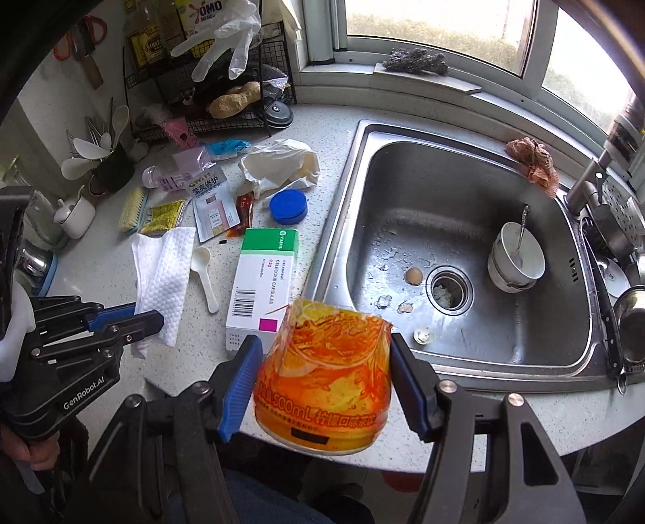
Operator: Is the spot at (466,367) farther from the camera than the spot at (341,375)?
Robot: yes
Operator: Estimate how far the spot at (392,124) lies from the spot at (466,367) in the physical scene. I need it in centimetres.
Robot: roughly 40.7 cm
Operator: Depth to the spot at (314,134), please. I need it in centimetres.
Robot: roughly 37.6 cm
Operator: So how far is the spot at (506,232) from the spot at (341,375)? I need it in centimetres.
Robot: roughly 47.4 cm
